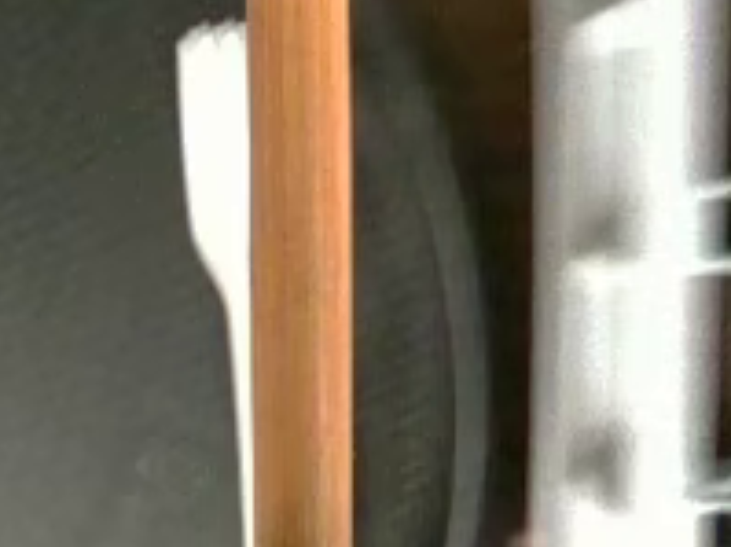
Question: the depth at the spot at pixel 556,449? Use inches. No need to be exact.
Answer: The camera is 9 in from the spot at pixel 556,449.

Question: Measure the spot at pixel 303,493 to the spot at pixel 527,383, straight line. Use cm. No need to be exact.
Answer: Around 18 cm.

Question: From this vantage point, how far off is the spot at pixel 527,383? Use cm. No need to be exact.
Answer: It's roughly 27 cm from the lens.

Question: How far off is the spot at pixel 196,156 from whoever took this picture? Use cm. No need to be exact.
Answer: Roughly 27 cm from the viewpoint.

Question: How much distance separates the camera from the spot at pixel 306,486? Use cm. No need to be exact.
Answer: About 10 cm from the camera.

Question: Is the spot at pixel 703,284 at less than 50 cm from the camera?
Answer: yes

